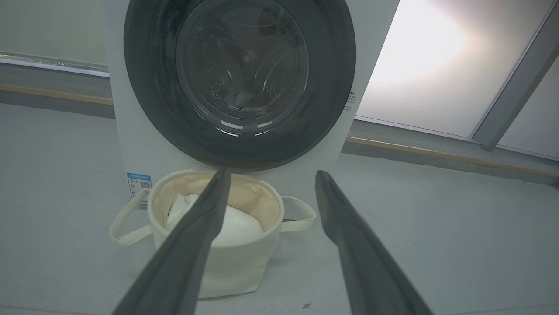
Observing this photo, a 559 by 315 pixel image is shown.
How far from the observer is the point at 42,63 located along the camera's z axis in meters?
1.295

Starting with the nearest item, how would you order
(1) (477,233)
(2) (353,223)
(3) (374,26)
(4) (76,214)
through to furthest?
(2) (353,223) → (3) (374,26) → (4) (76,214) → (1) (477,233)

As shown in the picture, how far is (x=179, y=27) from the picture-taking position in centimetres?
45.2

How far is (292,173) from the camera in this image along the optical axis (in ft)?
2.160

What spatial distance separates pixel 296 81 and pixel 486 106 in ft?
7.115

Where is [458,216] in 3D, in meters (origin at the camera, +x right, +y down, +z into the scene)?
(0.878, 0.312, 1.017)

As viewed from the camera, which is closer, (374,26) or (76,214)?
(374,26)

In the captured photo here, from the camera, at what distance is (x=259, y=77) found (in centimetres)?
53.7

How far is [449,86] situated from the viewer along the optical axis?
5.394ft

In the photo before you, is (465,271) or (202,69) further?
(465,271)

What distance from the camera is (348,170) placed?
1212 millimetres

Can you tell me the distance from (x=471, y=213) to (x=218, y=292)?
4.143 ft

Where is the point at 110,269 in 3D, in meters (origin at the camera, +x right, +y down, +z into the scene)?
(-0.423, 0.297, 0.530)

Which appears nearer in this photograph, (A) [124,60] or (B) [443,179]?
(A) [124,60]

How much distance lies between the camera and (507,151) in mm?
1907

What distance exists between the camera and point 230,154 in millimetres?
568

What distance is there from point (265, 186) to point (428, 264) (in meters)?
0.648

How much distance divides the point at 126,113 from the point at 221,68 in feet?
0.859

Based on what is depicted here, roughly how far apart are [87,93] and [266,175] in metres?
1.190

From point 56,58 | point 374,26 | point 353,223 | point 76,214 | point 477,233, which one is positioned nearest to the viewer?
point 353,223

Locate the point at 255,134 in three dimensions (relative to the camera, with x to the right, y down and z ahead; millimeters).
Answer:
(-59, -48, 578)

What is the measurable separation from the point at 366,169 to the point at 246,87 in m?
0.963

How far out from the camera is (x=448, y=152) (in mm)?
1539
